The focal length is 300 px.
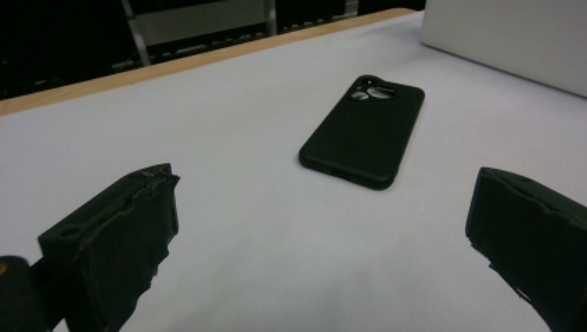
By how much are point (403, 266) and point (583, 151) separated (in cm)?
21.0

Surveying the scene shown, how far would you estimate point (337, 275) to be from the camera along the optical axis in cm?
17.2

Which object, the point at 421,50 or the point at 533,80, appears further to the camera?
the point at 421,50

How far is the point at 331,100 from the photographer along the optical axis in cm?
32.5

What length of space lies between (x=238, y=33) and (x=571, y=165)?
2046mm

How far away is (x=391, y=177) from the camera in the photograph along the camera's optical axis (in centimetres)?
22.1

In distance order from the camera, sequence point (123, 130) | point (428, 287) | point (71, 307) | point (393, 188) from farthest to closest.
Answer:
point (123, 130), point (393, 188), point (428, 287), point (71, 307)

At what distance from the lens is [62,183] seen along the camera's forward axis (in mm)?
233

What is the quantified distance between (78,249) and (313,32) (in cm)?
56.7

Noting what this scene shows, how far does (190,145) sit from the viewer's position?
0.878 feet

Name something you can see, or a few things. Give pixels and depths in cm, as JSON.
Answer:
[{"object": "white bin", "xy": [511, 42], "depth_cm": 34.7}]

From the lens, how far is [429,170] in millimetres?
238

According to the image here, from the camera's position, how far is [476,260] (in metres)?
0.178

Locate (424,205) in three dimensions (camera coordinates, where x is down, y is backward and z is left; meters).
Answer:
(0.028, -0.211, -0.092)

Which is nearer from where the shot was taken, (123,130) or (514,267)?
(514,267)

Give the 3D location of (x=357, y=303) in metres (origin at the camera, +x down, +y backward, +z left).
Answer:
(0.074, -0.160, -0.034)

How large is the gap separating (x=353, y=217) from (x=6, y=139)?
0.324 metres

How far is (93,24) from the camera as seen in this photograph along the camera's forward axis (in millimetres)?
1355
